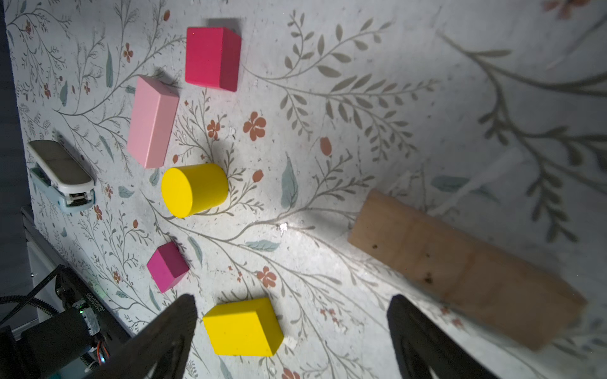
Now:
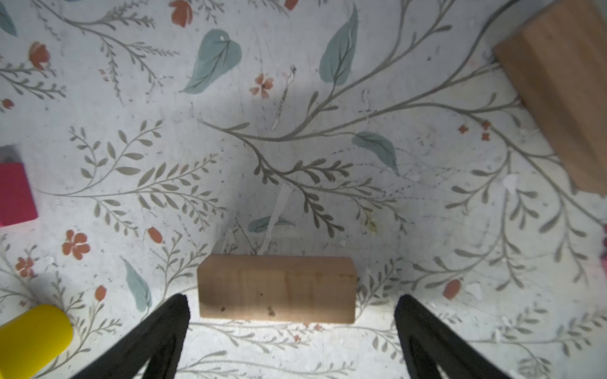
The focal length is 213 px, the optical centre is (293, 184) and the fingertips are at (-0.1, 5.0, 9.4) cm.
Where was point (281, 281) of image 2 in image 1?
[462, 255]
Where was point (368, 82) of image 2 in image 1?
out of view
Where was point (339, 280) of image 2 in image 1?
[550, 297]
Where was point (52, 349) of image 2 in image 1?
[210, 199]
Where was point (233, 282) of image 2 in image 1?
[401, 227]
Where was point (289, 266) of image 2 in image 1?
[481, 245]
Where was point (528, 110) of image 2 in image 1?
out of view
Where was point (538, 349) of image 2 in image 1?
out of view
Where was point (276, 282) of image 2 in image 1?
[454, 253]
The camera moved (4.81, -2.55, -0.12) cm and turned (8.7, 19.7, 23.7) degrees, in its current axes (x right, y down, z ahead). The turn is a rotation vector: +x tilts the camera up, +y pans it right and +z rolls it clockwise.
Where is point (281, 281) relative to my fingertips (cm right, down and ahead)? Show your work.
In image 1: (462, 255)
Lens distortion: small
With the camera's turn undone = (462, 255) rotated by (-8.7, -19.7, -23.7) degrees = (387, 224)
Parallax in x = 387 − 281 = 106 px
Pixels from centre = 387 − 293 = 94 px
Depth = (focal length × move right − pixels from centre × move ahead) / parallax = (213 × 4.81 − 94 × (-0.12)) / 106 = (1024.53 − (-11.28)) / 106 = 1035.81 / 106 = 9.8 cm
Right of the camera ≈ -0.5 cm
Down from the camera ≈ 4.2 cm
From the fingertips = (right, down, depth) − fingertips = (-0.5, 4.2, 9.8) − (-0.1, 5.0, 9.4) = (-0.4, -0.8, 0.4) cm
Would the fingertips close on that exact spot? maybe
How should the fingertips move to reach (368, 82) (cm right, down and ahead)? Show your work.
In image 1: out of view, so can't triangulate
Estimated depth ≈ 9.9 cm
Right of the camera ≈ 3.5 cm
Down from the camera ≈ -4.4 cm
From the fingertips = (right, down, depth) − fingertips = (3.5, -4.4, 9.9) − (-0.1, 5.0, 9.4) = (3.6, -9.4, 0.5) cm
Would the fingertips close on that exact spot? no
